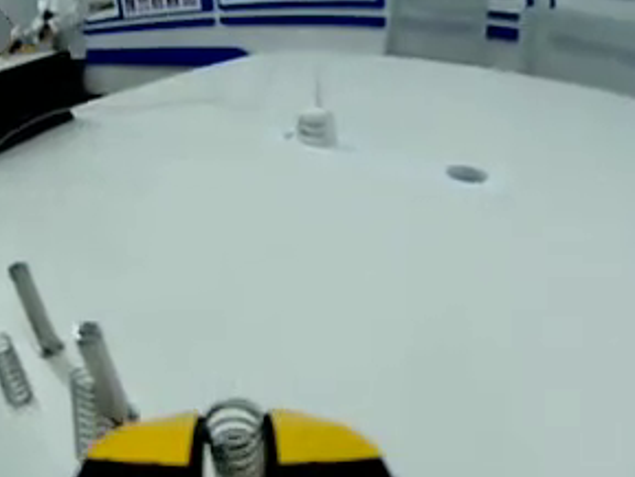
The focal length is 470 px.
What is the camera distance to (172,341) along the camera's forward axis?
0.240 metres

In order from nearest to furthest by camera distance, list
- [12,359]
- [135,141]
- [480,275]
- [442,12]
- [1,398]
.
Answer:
1. [1,398]
2. [12,359]
3. [480,275]
4. [135,141]
5. [442,12]

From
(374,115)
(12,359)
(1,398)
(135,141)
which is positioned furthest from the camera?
(374,115)

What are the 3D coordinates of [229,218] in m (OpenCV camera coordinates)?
(-0.070, -0.016, 0.361)

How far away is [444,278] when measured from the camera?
28.7 cm

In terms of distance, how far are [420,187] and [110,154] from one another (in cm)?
35.7

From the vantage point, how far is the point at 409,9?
6.015 feet

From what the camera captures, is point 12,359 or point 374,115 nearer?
point 12,359

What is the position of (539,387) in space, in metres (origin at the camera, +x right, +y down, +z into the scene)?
(0.113, 0.075, 0.205)

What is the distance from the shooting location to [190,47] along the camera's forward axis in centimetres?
302.0

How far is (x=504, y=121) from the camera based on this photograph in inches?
22.44

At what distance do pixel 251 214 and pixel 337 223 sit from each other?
0.070 meters

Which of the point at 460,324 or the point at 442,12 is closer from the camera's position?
the point at 460,324

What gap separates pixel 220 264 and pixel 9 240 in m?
0.197

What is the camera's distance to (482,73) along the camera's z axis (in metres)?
0.852

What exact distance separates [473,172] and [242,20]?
8.650 ft

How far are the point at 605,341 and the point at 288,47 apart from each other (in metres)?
2.626

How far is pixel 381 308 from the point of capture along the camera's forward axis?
265 millimetres

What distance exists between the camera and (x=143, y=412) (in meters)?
0.196

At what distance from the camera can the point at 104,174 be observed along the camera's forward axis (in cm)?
45.3

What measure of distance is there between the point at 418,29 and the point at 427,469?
6.499ft

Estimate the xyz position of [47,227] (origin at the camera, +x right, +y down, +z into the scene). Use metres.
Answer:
(-0.233, -0.006, 0.351)
